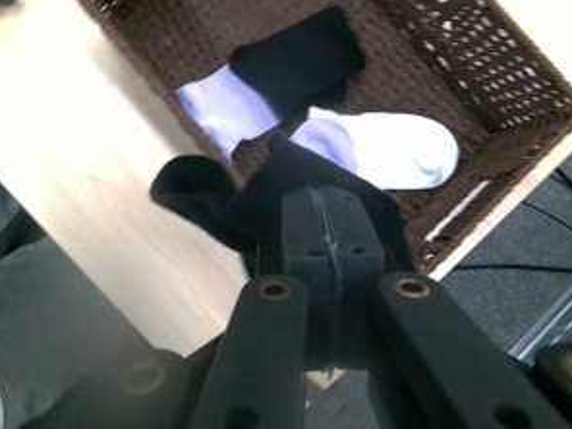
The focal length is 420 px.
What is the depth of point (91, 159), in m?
0.44
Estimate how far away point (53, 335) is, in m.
0.51
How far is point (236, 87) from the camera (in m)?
0.44
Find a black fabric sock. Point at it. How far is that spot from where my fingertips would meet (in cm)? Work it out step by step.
Where the fingertips would meet: at (312, 221), depth ≈ 11.2 cm
Black fabric sock: at (298, 64), depth ≈ 42.1 cm
Forward = object depth − fingertip depth = 42.1 − 11.2 = 30.9 cm
Right of the fingertips ≈ 1.0 cm
Down from the fingertips ≈ -13.9 cm
Total distance = √(forward² + right² + down²) = √(30.9² + 1.0² + (-13.9)²) = 33.9 cm
